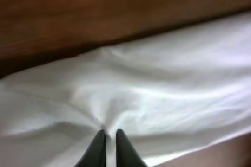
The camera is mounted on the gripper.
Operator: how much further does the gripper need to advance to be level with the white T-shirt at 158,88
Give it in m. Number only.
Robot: 0.055
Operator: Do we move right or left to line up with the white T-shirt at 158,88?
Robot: right
